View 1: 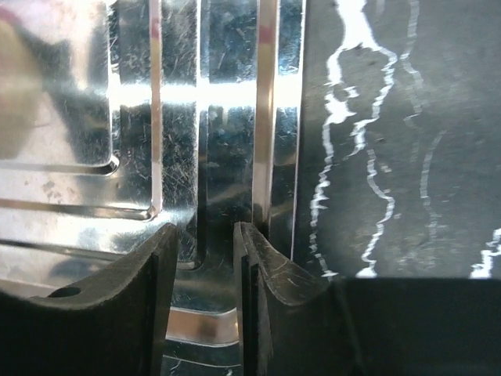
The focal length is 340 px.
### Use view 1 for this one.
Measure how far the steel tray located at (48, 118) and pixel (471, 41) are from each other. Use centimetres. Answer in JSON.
{"result_cm": 18.2}

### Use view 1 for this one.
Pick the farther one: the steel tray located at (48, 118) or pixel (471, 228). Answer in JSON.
{"result": "steel tray located at (48, 118)"}

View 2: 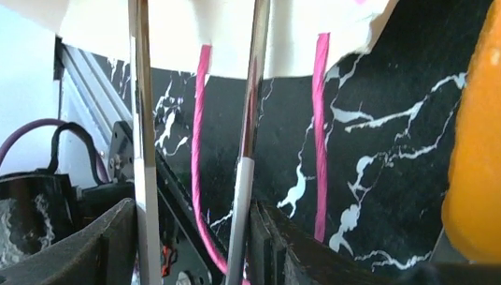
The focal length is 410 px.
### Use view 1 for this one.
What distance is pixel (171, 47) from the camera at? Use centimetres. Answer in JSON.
{"result_cm": 14.5}

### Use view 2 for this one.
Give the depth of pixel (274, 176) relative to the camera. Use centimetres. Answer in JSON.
{"result_cm": 22.5}

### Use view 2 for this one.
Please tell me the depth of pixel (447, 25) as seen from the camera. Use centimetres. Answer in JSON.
{"result_cm": 14.7}

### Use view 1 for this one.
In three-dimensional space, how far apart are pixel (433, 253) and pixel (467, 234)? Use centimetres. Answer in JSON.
{"result_cm": 1.4}

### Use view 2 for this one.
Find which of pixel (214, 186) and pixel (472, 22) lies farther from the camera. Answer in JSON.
{"result": "pixel (214, 186)"}

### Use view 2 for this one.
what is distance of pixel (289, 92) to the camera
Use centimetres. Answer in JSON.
{"result_cm": 21.0}

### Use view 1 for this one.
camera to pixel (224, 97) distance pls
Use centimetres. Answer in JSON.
{"result_cm": 14.4}

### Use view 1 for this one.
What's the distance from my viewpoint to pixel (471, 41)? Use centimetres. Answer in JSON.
{"result_cm": 12.6}

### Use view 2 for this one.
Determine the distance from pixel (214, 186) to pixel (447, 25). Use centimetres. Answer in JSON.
{"result_cm": 17.2}

